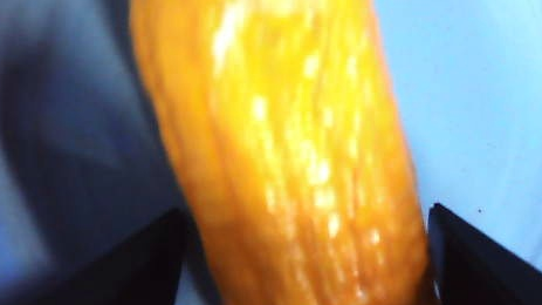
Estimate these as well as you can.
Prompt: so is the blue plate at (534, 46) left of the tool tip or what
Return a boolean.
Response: False

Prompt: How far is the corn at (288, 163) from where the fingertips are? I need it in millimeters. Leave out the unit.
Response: 39

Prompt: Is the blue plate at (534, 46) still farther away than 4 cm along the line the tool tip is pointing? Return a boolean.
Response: True

